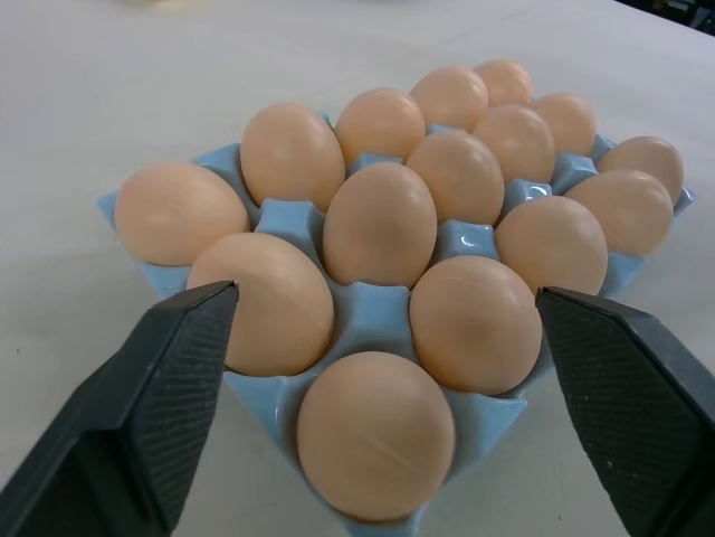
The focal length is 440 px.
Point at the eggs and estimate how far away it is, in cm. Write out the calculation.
Position in the image: (378, 222)
Endpoints: (377, 284), (383, 162)
Apparent span = sqrt((383 - 377)^2 + (284 - 162)^2) = 122 px
Real span: about 4.0 cm
Distance = focal length * real span / apparent span = 440 * 4.0 / 122 = 14.4 cm
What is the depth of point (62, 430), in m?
0.056
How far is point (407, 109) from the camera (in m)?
0.170
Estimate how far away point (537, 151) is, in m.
0.181
